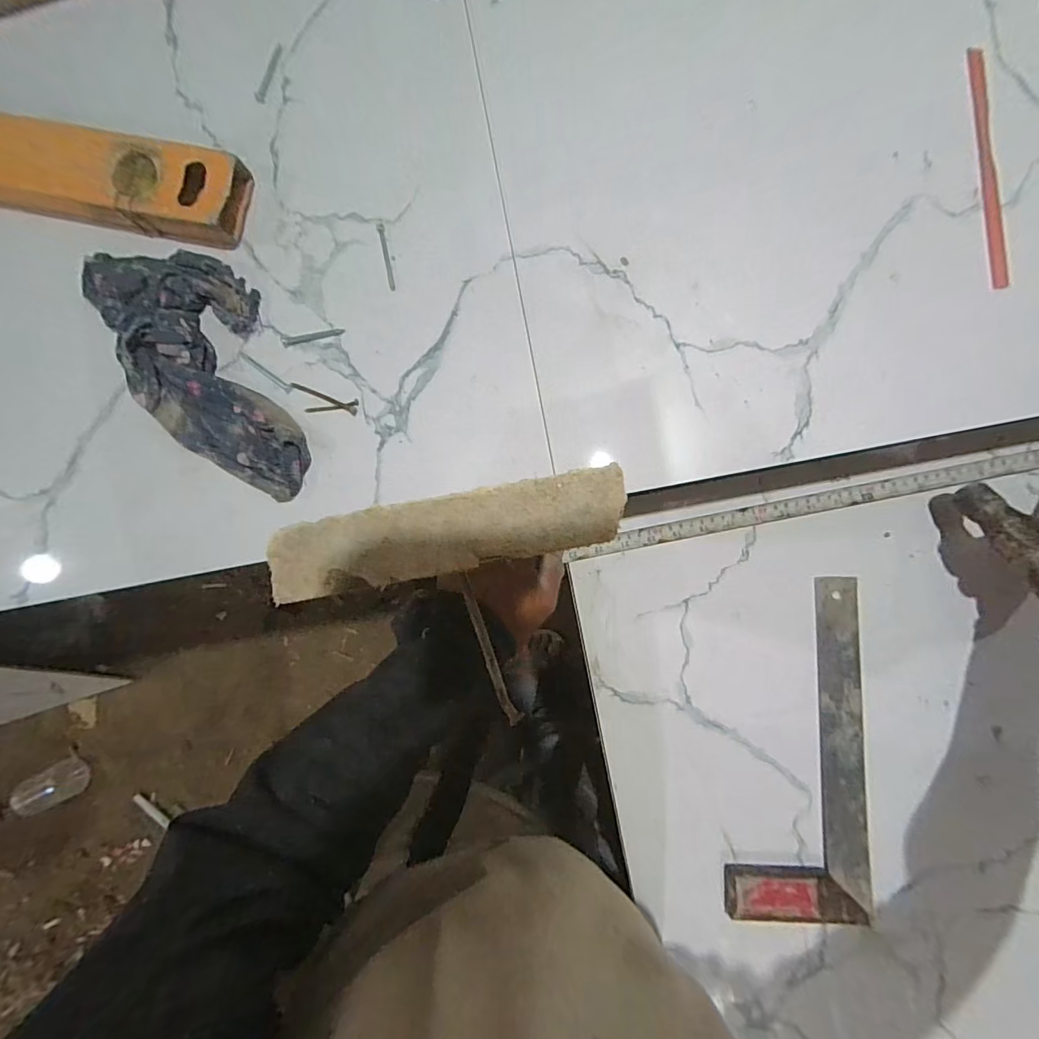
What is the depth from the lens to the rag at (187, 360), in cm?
36.8
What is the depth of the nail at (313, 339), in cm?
37.4
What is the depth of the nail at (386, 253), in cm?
37.7
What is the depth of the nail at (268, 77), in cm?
38.7
